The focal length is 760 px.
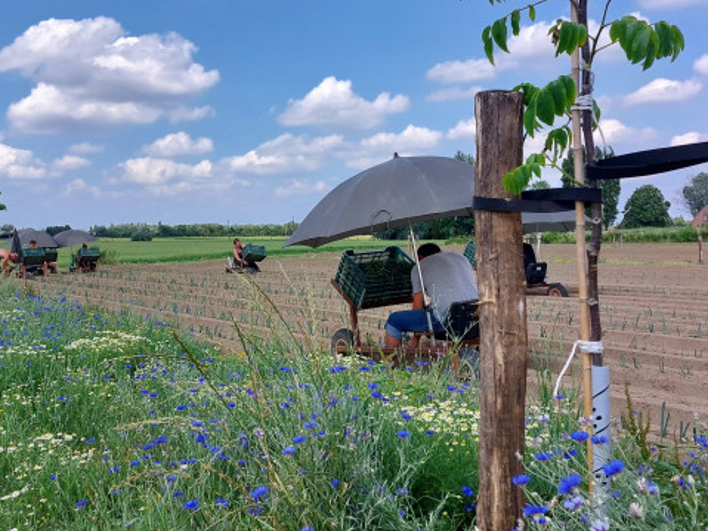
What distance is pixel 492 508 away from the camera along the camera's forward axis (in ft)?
8.88

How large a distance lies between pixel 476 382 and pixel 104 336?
13.4 feet

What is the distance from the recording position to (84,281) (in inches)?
959

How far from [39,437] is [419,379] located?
8.53 feet

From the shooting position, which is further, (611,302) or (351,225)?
(611,302)

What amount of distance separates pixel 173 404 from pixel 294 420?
84.5 inches

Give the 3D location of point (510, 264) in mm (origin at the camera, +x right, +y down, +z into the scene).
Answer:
(546, -5, 2708)

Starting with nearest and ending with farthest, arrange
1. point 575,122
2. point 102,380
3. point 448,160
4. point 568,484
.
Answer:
point 568,484 → point 575,122 → point 102,380 → point 448,160

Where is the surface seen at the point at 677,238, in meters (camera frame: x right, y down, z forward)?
(19.46, -1.62, 47.31)

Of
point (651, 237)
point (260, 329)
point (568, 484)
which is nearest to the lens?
point (568, 484)

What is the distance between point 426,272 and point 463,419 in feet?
11.4

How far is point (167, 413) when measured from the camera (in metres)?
5.09

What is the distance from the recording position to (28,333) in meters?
8.34

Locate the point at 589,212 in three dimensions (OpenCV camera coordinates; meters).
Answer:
(0.83, -0.19, 2.77)

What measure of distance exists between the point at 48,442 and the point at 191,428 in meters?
1.65

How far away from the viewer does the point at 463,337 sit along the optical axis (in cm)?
686

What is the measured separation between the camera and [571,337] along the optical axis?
1058 centimetres

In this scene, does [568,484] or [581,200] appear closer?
[568,484]

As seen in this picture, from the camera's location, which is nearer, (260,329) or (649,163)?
(649,163)

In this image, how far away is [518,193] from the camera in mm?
2516

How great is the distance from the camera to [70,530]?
3776 millimetres

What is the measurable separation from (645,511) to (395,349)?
5.23 m

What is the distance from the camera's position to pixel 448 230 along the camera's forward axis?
49.2 metres
